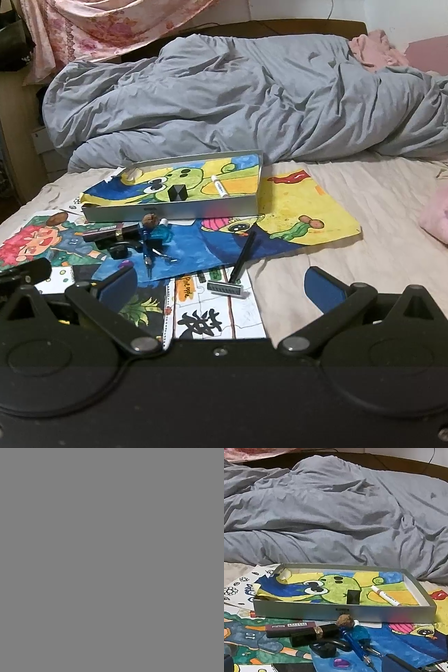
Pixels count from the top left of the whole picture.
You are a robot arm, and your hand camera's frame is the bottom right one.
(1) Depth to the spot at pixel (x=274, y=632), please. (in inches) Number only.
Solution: 13.6
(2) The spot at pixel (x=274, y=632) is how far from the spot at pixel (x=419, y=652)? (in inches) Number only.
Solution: 9.3
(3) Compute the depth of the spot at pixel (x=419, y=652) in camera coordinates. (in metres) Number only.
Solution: 0.317
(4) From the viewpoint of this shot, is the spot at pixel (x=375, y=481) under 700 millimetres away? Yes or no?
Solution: No.
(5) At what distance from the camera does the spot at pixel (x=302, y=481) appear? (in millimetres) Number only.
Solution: 867
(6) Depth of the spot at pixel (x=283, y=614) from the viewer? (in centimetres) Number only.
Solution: 40.7
